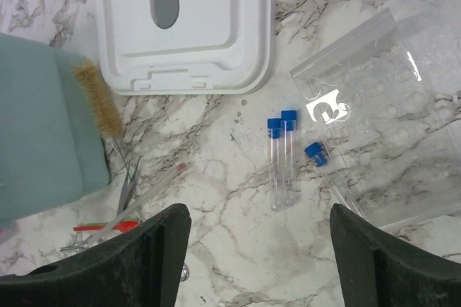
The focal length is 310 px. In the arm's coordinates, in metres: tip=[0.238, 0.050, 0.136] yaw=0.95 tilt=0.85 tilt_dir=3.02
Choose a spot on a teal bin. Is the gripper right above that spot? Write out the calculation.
Teal bin: at (37, 167)
Going straight down, the gripper lands at: (334, 173)
Error right in the picture ≈ -0.276 m
Error up in the picture ≈ 0.001 m
Picture right, in the arm's axes = (cos(yaw), sin(yaw)) = (cos(0.95), sin(0.95)) = (0.582, 0.813)
Picture up, in the arm's axes = (-sin(yaw), cos(yaw)) = (-0.813, 0.582)
Move = error right × picture right + error up × picture up = -0.276 × (0.582, 0.813) + 0.001 × (-0.813, 0.582) = (-0.161, -0.224) m
Target = tip + move = (0.238, 0.050) + (-0.161, -0.224) = (0.077, -0.174) m
Distance to move = √((-0.161)² + (-0.224)²) = 0.276 m
Lined up (within 0.02 m)? 0.276 ≥ 0.02, so no
